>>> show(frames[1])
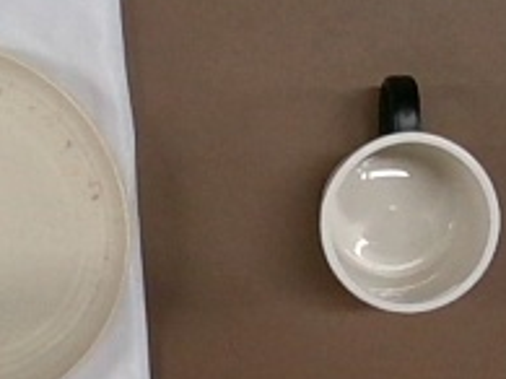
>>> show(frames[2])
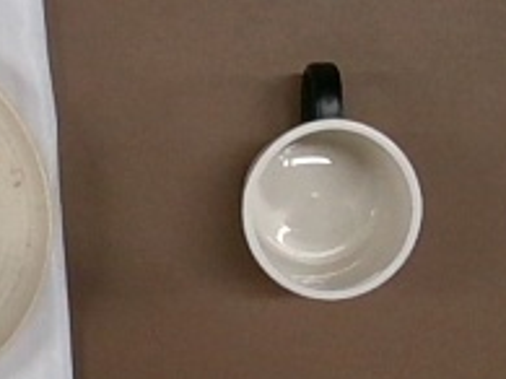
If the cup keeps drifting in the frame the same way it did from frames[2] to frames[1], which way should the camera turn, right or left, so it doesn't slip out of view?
right
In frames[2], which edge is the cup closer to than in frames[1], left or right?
left
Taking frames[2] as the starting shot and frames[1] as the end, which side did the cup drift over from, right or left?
left
